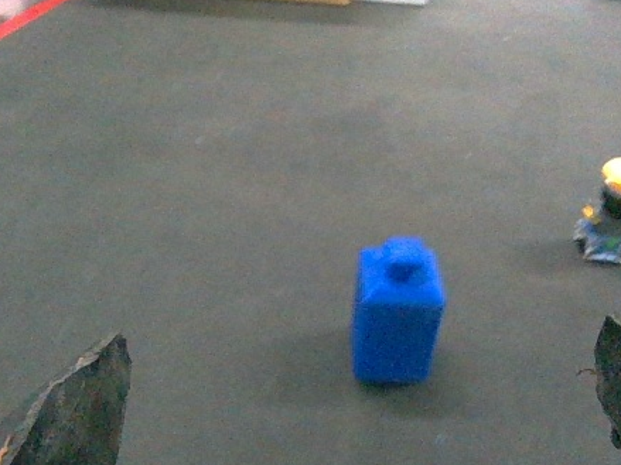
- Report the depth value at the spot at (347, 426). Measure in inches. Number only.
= 13.1
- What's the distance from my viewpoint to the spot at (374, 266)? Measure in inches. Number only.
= 13.1
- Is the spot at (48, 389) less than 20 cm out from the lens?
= yes
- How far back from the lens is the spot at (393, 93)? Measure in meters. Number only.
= 0.731
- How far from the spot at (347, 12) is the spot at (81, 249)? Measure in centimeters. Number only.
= 73.4
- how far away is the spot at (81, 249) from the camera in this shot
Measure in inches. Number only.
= 17.9
